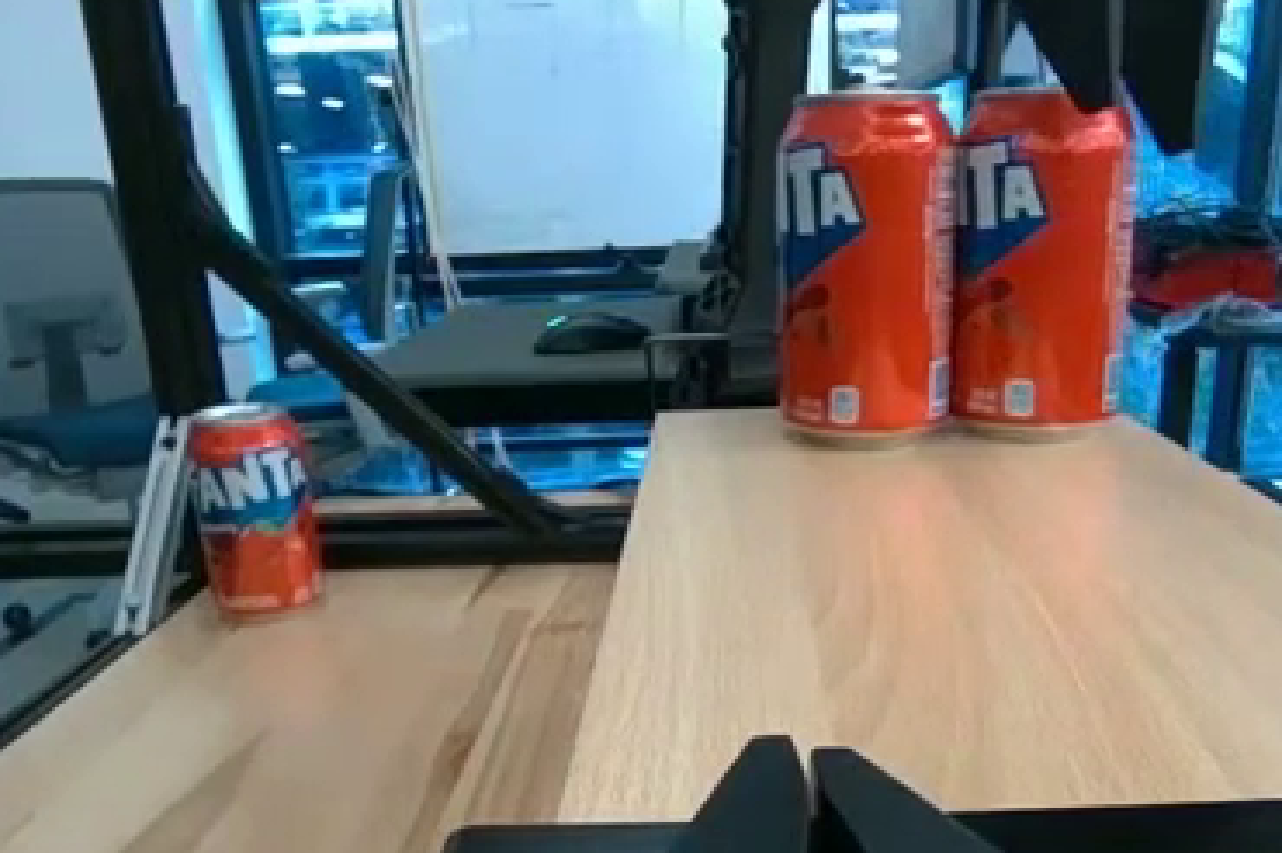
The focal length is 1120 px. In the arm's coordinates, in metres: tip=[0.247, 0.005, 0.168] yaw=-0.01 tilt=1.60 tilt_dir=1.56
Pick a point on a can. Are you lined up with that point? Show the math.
Can: at (864, 157)
Spot straight below the gripper: below the picture
Offset right in the picture ≈ 0.043 m
Offset up in the picture ≈ 0.320 m
Picture right, in the arm's axes = (cos(yaw), sin(yaw)) = (cos(-0.01), sin(-0.01)) = (1.000, -0.010)
Picture up, in the arm's axes = (-sin(yaw), cos(yaw)) = (0.010, 1.000)
Move = offset right · picture right + offset up · picture up = 0.043 · (1.000, -0.010) + 0.320 · (0.010, 1.000) = (0.046, 0.320) m
Goal = tip + move = (0.247, 0.005) + (0.046, 0.320) = (0.293, 0.325) m
Length of the move = √(0.046² + 0.320²) = 0.323 m
Lined up (within 0.02 m)? 0.323 ≥ 0.02, so no
